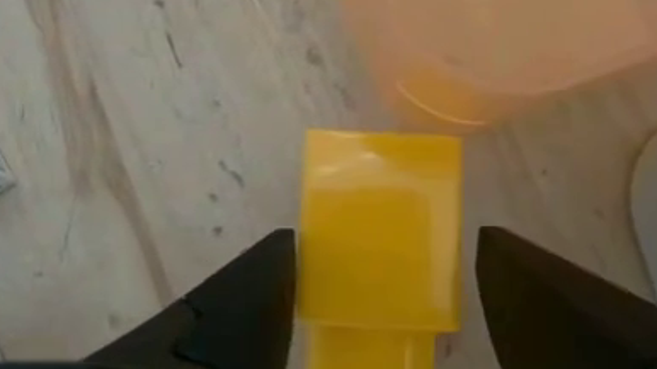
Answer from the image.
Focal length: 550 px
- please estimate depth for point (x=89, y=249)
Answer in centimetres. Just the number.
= 13.5
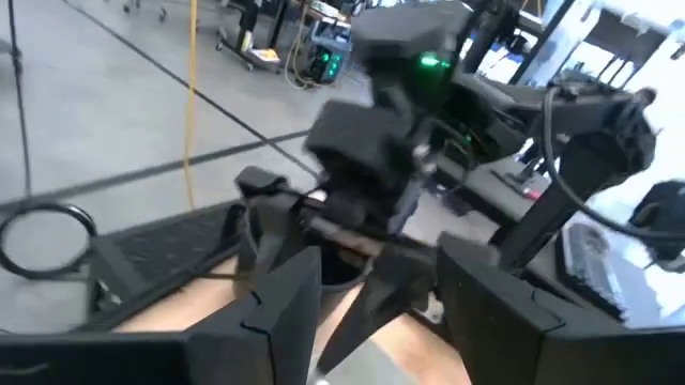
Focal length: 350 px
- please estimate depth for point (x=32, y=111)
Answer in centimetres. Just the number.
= 192.9
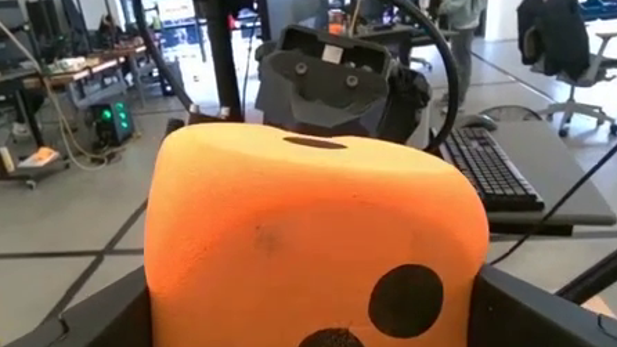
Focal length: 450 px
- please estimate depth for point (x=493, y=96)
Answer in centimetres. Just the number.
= 435.4
